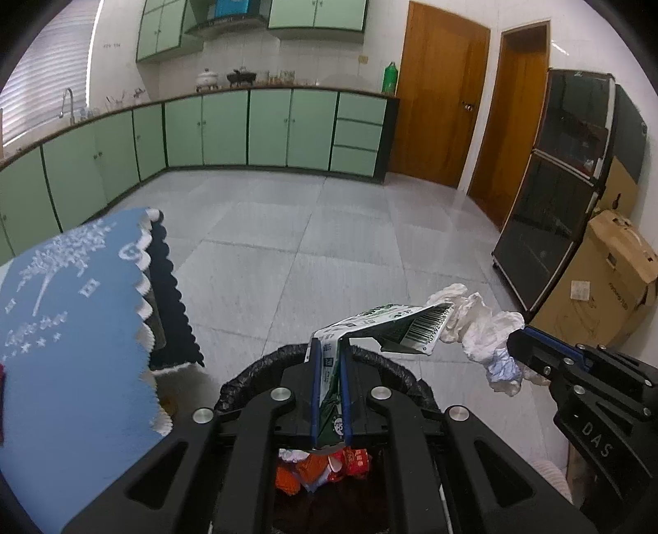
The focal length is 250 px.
Question: Camera-to-spot at [251, 76] range? A rough figure will do. Spell it out.
Answer: Five feet

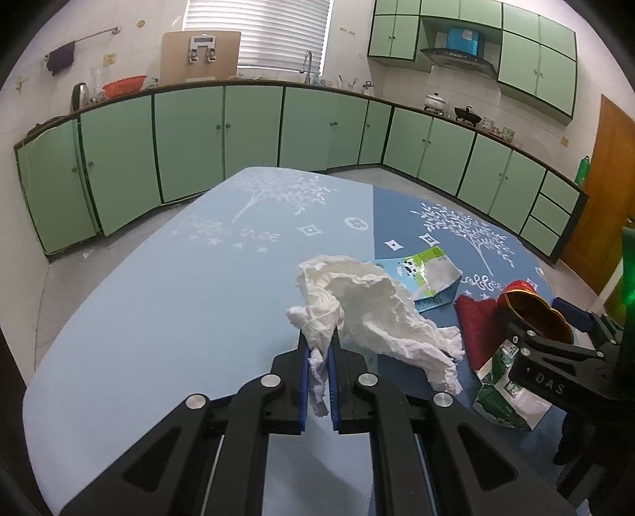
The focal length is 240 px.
Question: Camera-to-spot at [231, 172] range? A rough figure will do. Spell it out.
Answer: Five feet

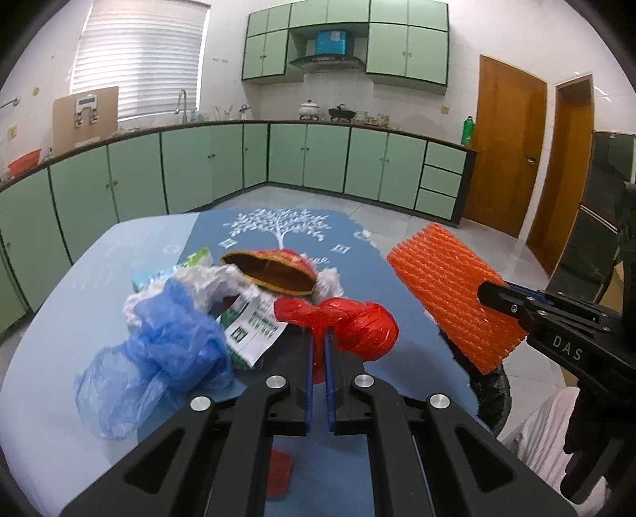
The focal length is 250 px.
Question: Camera-to-spot at [420, 111] range? A rough figure will do. Spell it out.
Answer: Seven feet

